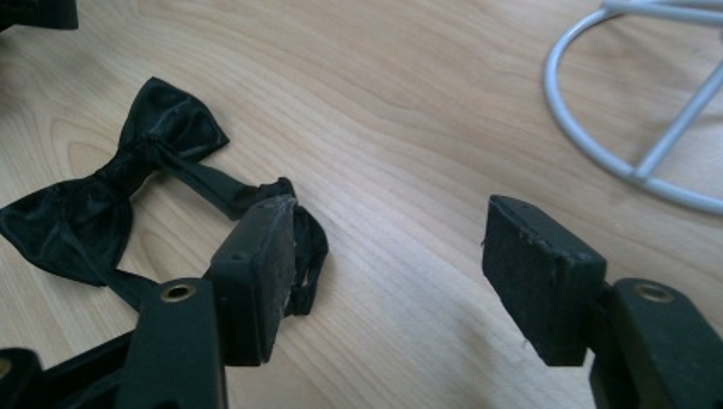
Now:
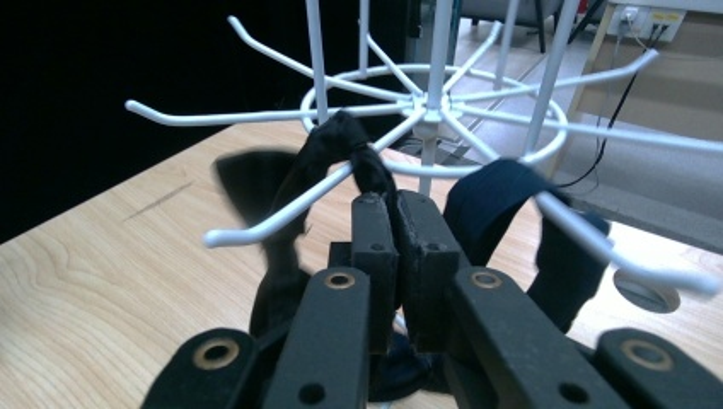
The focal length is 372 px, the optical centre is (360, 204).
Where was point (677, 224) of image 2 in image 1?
out of view
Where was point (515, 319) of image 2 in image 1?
on the gripper
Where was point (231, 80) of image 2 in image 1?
out of view
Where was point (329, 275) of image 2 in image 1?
on the gripper
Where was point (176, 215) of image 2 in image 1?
out of view
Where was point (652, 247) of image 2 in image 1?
out of view
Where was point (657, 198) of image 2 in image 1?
out of view
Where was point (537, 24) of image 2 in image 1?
out of view
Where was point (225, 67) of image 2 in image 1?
out of view
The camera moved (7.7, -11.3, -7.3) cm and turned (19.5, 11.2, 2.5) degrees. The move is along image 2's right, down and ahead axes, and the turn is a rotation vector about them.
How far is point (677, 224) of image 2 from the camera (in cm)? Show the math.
In image 1: out of view, so can't triangulate
Depth by eye ~ 132.5 cm
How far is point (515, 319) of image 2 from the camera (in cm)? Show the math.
In image 1: it moves with the camera, so can't triangulate
Depth by eye ~ 6.0 cm
